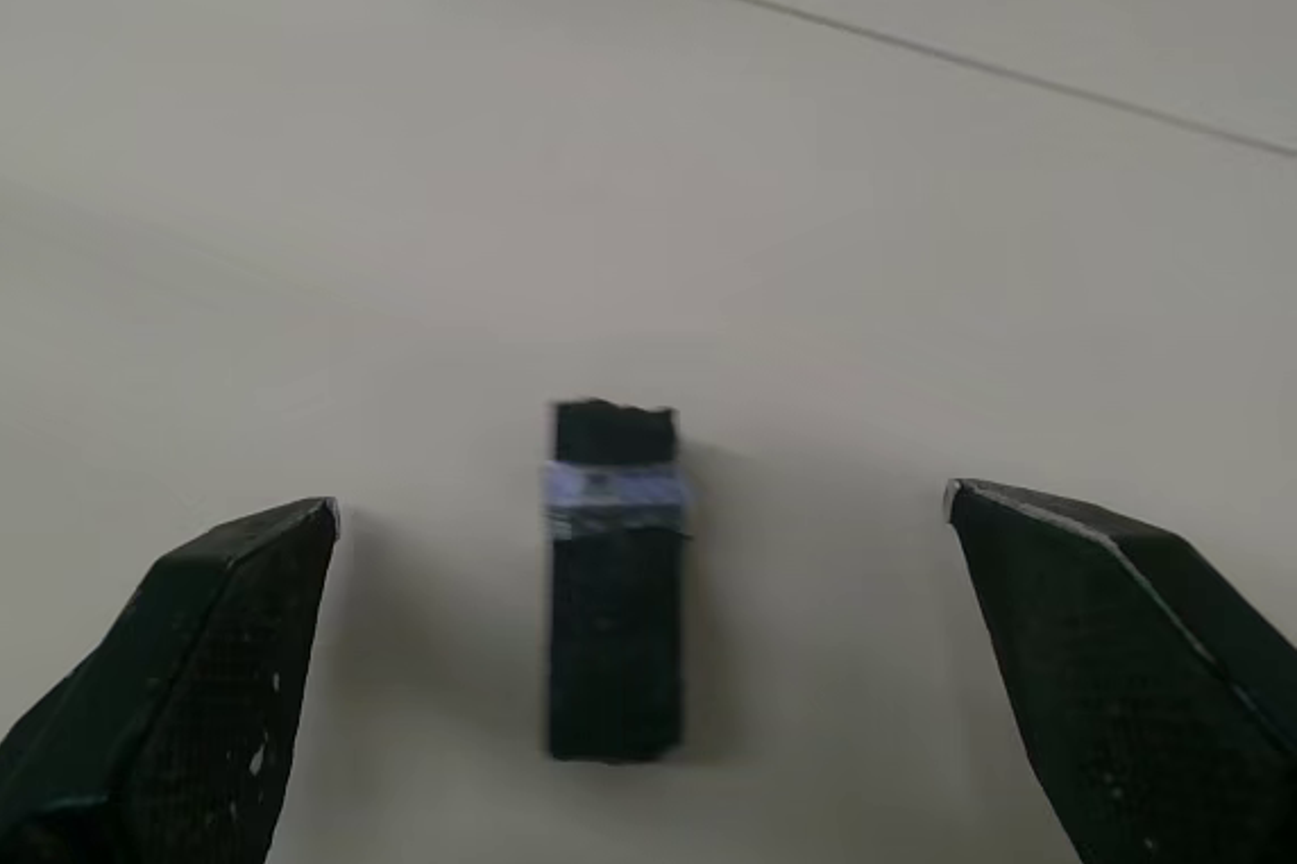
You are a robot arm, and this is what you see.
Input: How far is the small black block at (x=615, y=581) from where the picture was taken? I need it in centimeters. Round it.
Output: 9 centimeters
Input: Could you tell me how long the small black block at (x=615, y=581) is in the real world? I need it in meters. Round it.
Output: 0.04 meters
